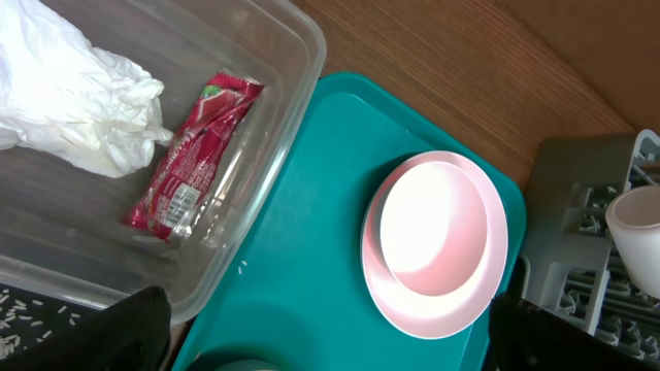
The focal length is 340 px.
Input: I want to know how far the point at (308, 217) is from the camera. Answer in a sentence.
Output: The distance between the lens and the point at (308, 217) is 0.301 m.
Input: what depth is the point at (465, 282) at
Answer in a sentence.
Output: The distance between the camera and the point at (465, 282) comes out to 0.305 m.
Input: How far does the point at (524, 309) sit from the point at (113, 318)? Answer in a sentence.
Output: The distance separating the point at (113, 318) and the point at (524, 309) is roughly 0.095 m.
